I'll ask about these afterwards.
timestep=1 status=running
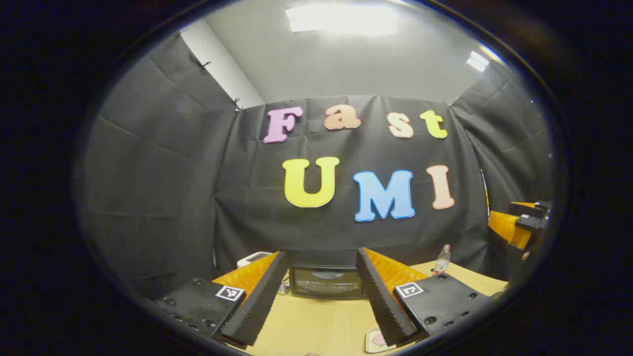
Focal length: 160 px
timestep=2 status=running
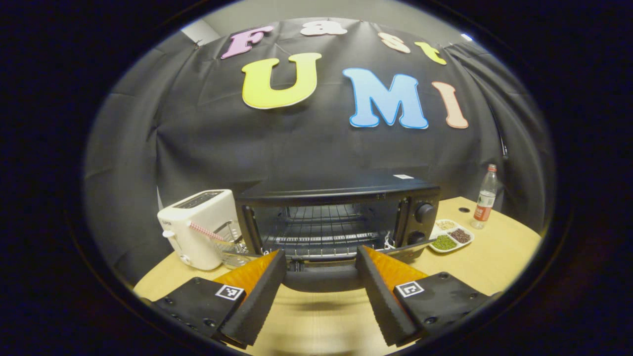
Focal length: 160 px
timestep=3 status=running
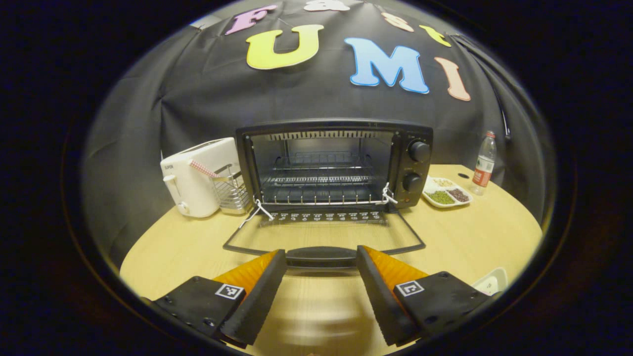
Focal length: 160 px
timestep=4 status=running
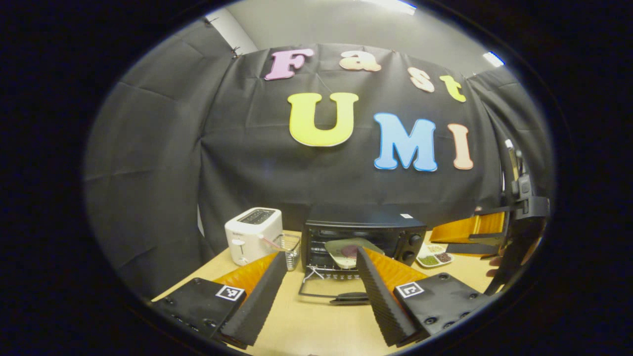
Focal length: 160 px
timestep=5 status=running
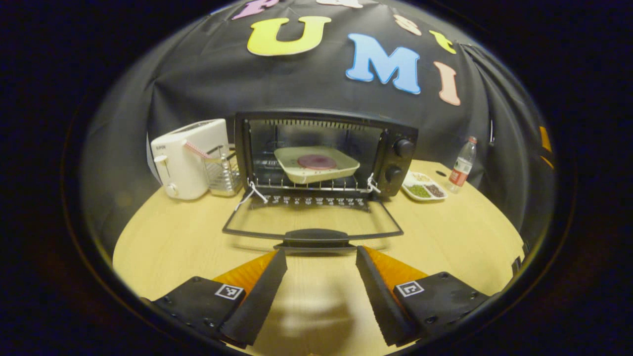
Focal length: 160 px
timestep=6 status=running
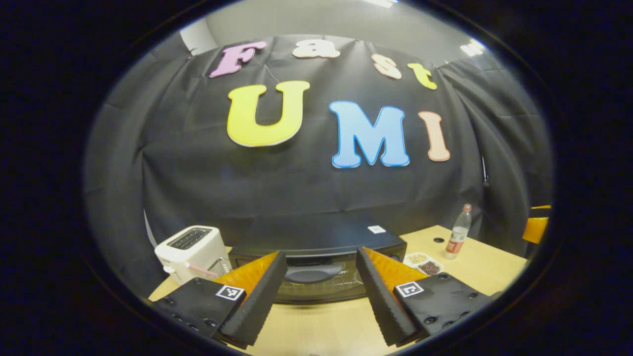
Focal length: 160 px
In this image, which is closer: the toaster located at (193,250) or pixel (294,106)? The toaster located at (193,250).
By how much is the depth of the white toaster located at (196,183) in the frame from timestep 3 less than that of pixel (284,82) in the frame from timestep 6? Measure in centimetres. 30.2 centimetres.
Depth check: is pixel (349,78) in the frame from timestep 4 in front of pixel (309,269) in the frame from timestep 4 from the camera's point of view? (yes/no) No.
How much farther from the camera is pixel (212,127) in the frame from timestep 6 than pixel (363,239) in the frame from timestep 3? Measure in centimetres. 28.2 centimetres.
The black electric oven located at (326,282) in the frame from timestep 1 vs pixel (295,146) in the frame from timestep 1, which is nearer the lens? The black electric oven located at (326,282) in the frame from timestep 1.
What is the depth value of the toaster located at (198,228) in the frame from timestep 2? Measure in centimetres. 23.5 centimetres.
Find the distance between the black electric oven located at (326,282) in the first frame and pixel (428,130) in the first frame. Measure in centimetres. 129.4 centimetres.
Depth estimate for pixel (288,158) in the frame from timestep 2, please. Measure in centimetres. 54.3 centimetres.
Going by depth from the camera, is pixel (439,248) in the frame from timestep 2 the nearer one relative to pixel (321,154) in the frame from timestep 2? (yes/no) Yes.
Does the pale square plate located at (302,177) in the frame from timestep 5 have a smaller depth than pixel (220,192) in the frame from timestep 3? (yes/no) Yes.
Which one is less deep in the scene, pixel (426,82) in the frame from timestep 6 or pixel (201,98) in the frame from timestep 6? Pixel (201,98) in the frame from timestep 6.
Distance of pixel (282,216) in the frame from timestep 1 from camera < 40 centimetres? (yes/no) No.
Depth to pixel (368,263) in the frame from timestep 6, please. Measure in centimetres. 11.1 centimetres.
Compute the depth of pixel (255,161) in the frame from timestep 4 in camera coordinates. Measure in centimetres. 72.2 centimetres.
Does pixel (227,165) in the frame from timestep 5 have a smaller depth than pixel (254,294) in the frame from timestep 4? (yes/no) No.
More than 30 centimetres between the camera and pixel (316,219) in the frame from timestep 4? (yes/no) Yes.
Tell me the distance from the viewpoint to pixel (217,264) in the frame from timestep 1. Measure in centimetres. 82.8 centimetres.
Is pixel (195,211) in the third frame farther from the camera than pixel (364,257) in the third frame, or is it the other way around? Pixel (195,211) in the third frame.
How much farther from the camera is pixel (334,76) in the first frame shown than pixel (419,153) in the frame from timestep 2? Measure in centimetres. 158.5 centimetres.
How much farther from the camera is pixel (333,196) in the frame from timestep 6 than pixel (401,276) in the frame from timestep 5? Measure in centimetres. 53.4 centimetres.
